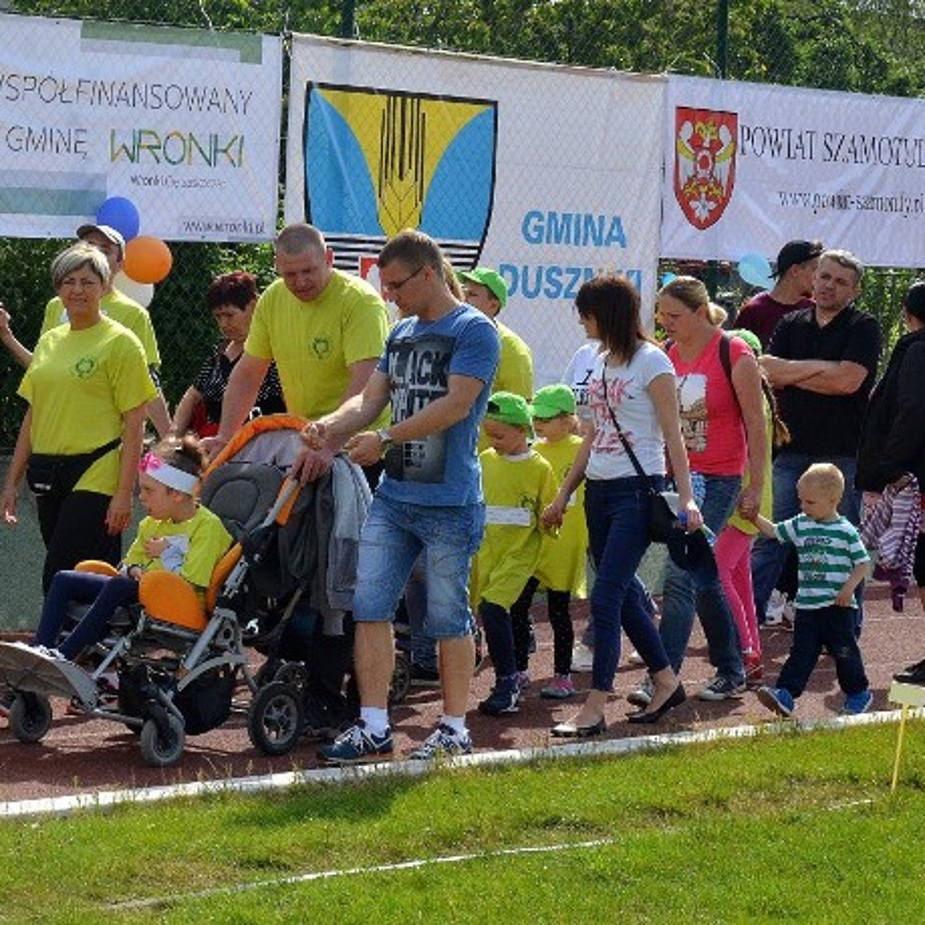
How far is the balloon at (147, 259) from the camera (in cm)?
1197.7
